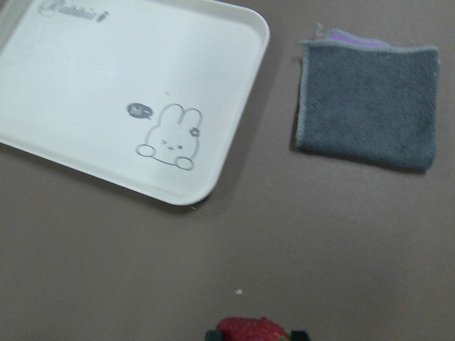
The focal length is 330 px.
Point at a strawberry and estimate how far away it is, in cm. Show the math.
Location: (236, 328)
Endpoints: (217, 329), (283, 329)
Span in the image = 283 − 217 = 66 px
True span ≈ 3.0 cm
Depth = focal length × true span ÷ span in the image = 330 × 3.0 ÷ 66 = 15.0 cm
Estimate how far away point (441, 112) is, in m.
0.311
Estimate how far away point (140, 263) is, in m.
0.295
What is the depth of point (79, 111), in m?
0.345
